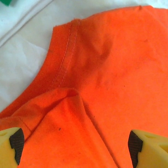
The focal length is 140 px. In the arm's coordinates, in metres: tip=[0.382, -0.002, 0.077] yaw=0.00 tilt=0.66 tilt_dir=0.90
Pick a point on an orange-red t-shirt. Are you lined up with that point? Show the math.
Orange-red t-shirt: pixel (122, 69)
Where the gripper would land if lowered vertically: (51, 119)
Gap right in the picture ≈ 0.102 m
Gap up in the picture ≈ 0.061 m
Picture right, in the arm's axes = (cos(yaw), sin(yaw)) = (cos(0.00), sin(0.00)) = (1.000, 0.000)
Picture up, in the arm's axes = (-sin(yaw), cos(yaw)) = (0.000, 1.000)
Move = gap right * picture right + gap up * picture up = 0.102 * (1.000, 0.000) + 0.061 * (0.000, 1.000) = (0.102, 0.061) m
Target = tip + move = (0.382, -0.002) + (0.102, 0.061) = (0.484, 0.059) m
Distance to move = sqrt(0.102^2 + 0.061^2) = 0.119 m
Lined up (within 0.02 m)? 0.119 >= 0.02, so no
